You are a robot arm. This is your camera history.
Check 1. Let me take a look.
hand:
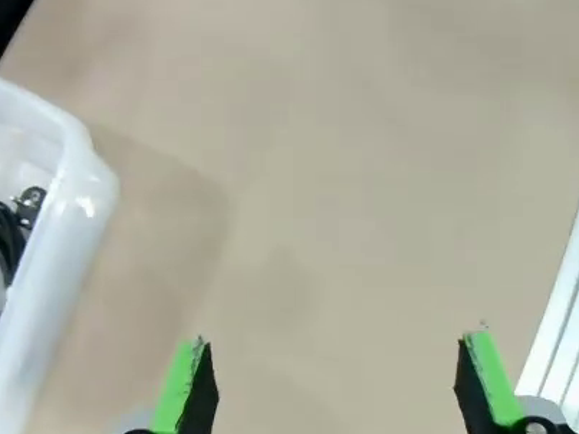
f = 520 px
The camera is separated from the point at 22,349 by 36.5 cm.
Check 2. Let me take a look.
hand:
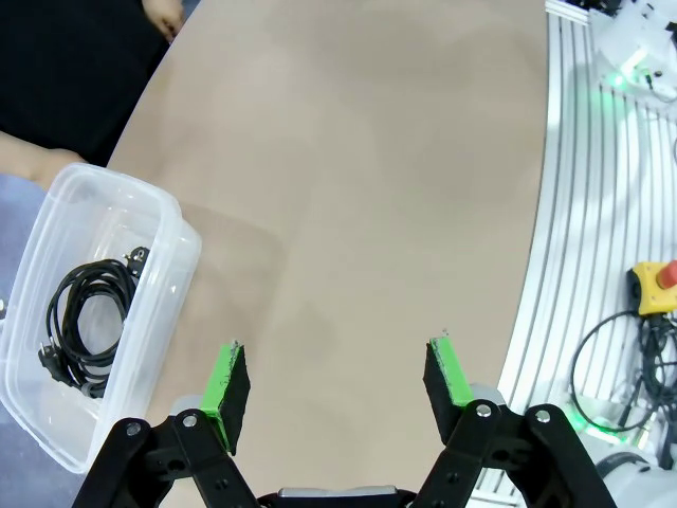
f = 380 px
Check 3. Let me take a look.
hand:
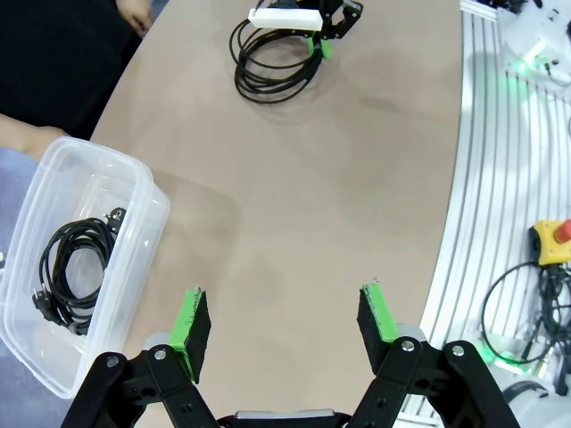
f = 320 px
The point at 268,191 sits 43.9 cm from the camera.
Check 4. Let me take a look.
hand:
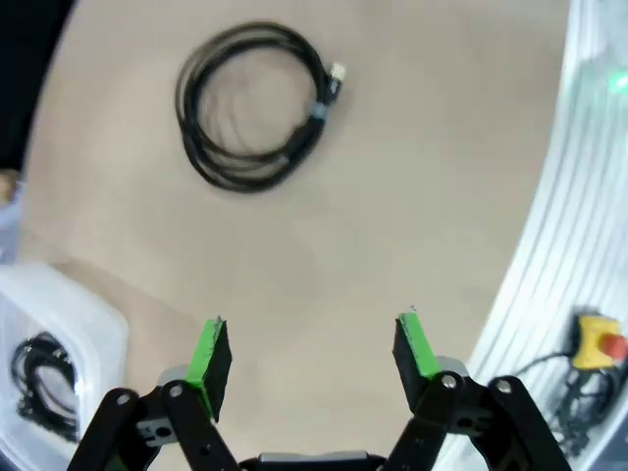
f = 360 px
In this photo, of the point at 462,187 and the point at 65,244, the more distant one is the point at 65,244.
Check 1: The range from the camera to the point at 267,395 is 40.2 cm.
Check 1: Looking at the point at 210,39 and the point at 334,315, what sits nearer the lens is the point at 334,315.
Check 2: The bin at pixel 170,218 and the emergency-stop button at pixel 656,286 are 66.1 cm apart.
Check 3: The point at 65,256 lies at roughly 41.8 cm from the camera.
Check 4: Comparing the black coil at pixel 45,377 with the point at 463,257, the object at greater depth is the black coil at pixel 45,377.
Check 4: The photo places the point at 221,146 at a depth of 33.4 cm.
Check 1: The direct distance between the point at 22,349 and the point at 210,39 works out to 31.7 cm.
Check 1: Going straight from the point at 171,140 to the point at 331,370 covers 24.0 cm.
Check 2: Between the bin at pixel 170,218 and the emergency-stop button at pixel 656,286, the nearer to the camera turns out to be the bin.
